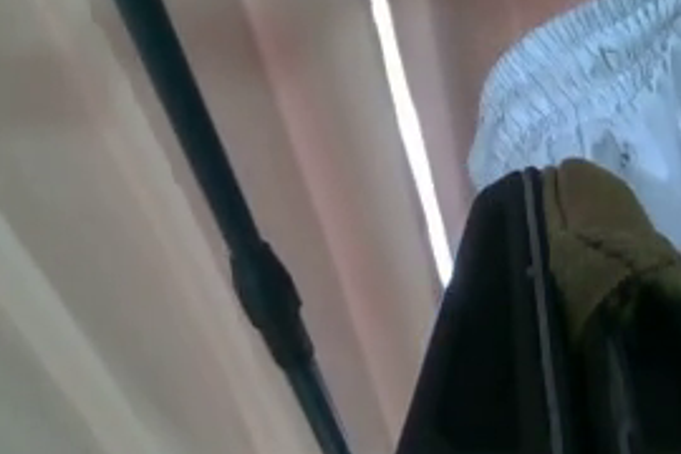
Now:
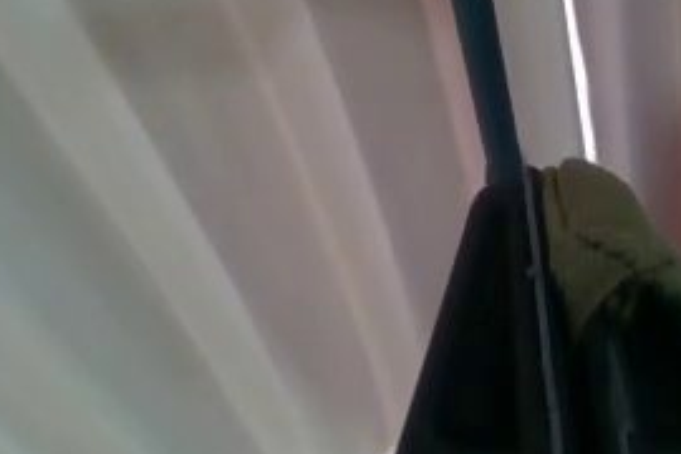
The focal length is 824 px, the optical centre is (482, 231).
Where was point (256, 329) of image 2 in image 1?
[100, 382]
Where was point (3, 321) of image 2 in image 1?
out of view
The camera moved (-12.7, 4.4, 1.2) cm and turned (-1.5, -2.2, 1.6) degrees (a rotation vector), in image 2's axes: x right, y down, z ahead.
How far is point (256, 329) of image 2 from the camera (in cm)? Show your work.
Same point in image 1: (100, 382)
Lens distortion: small
Without the rotation = (100, 382) rotated by (1.5, 2.2, -1.6) degrees = (143, 367)
Disparity in x = 143 − 256 = -113 px
Pixels from centre = 143 − 482 = -339 px
Depth = (focal length × move right − pixels from centre × move ahead) / disparity = (824 × (-12.7) − (-339) × 1.2) / (-113) = (-10464.8 − (-406.8)) / (-113) = -10058 / (-113) = 89.0 cm
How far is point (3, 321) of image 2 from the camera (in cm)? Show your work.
Same point in image 1: out of view, so can't triangulate
Estimated depth ≈ 81.8 cm
